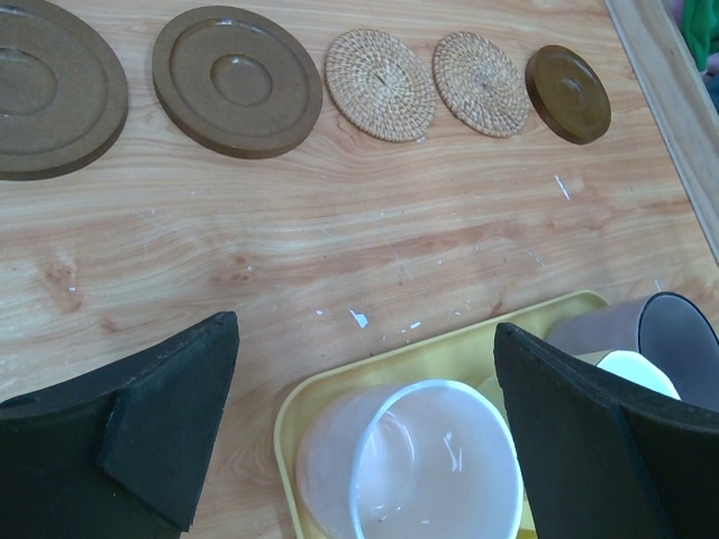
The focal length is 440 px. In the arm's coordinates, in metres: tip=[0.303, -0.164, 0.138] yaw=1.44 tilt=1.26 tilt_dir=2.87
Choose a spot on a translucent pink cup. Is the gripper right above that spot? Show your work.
Translucent pink cup: pixel (416, 473)
Where the gripper would land: (279, 372)
Gap right in the image ≈ 0.084 m
Gap up in the image ≈ -0.054 m
Image right, in the arm's axes = (cos(yaw), sin(yaw)) = (cos(1.44), sin(1.44)) = (0.130, 0.991)
Image up, in the arm's axes = (-sin(yaw), cos(yaw)) = (-0.991, 0.130)
Move = gap right · image right + gap up · image up = 0.084 · (0.130, 0.991) + (-0.054) · (-0.991, 0.130) = (0.064, 0.076) m
New position = tip + move = (0.303, -0.164) + (0.064, 0.076) = (0.367, -0.088) m
Distance to move = √(0.064² + 0.076²) = 0.099 m
Lined up (within 0.02 m)? 0.099 ≥ 0.02, so no
